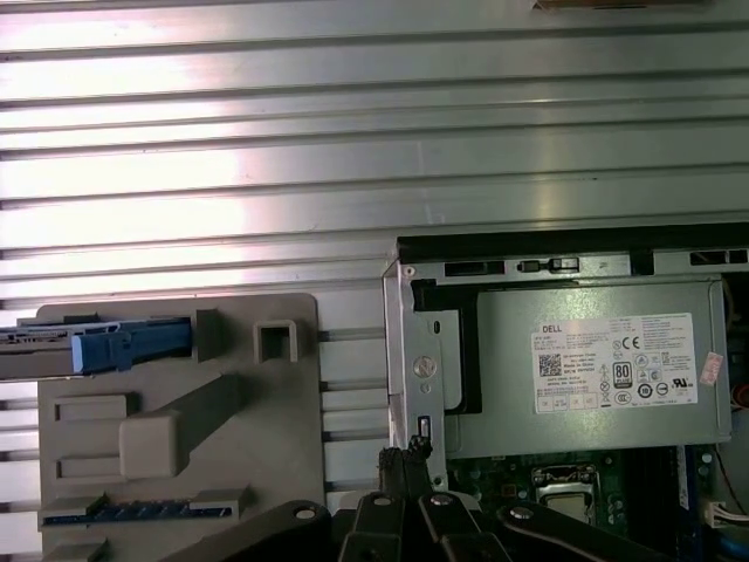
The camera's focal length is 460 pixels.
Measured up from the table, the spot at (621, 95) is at 0.0 centimetres.
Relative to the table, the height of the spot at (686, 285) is 15.6 centimetres.
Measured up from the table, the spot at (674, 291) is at 15.6 centimetres.
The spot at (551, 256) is 16.5 centimetres above the table.
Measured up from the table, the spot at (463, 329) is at 16.6 centimetres.
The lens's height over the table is 36.6 centimetres.
